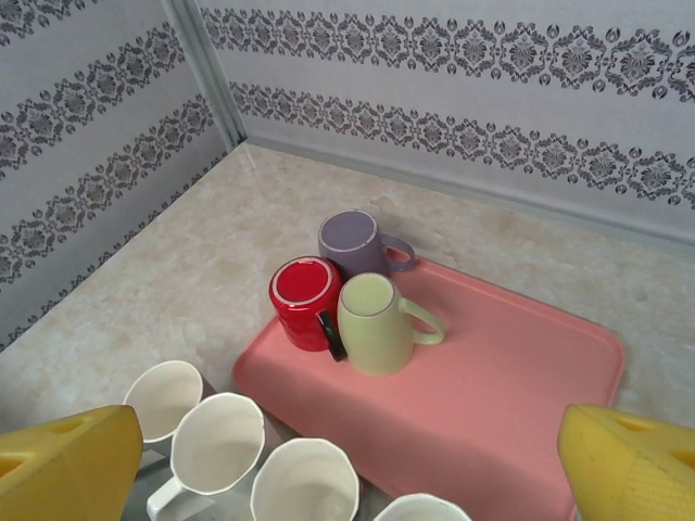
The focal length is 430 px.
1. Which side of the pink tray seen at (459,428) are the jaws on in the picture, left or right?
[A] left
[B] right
A
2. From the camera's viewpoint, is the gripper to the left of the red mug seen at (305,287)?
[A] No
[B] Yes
A
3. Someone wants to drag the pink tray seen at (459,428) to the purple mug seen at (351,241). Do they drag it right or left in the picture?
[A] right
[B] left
B
